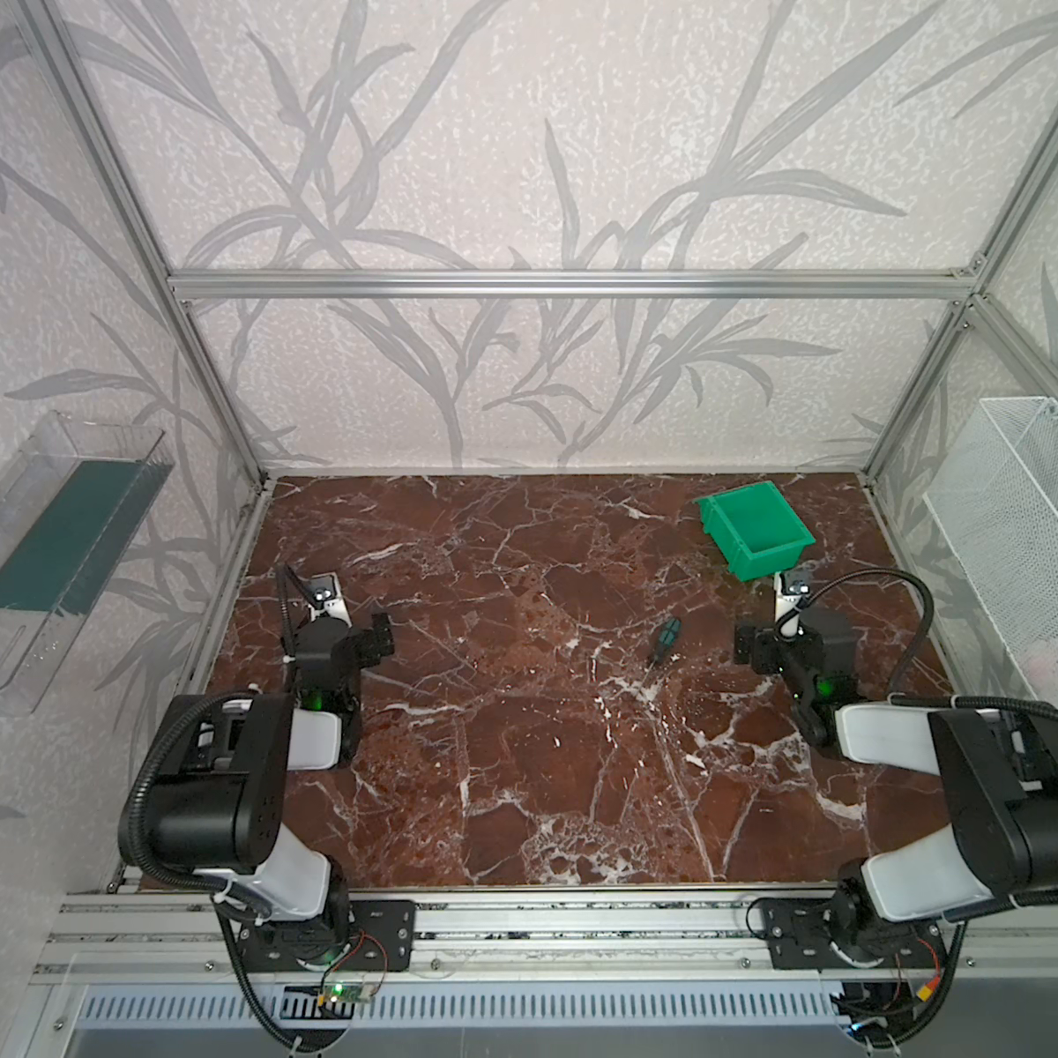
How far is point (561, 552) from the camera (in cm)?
112.5
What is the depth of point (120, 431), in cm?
88.3
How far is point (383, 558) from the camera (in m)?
1.117
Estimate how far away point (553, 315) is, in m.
1.032
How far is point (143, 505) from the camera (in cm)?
74.2
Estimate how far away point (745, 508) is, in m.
1.081
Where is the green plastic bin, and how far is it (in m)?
(754, 529), 1.052 m
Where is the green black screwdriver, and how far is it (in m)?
(672, 632), 0.997 m
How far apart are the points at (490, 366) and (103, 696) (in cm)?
74.3
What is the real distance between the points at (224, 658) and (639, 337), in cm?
82.8
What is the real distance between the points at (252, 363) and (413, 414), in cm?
27.7
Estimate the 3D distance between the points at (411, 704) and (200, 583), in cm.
44.8
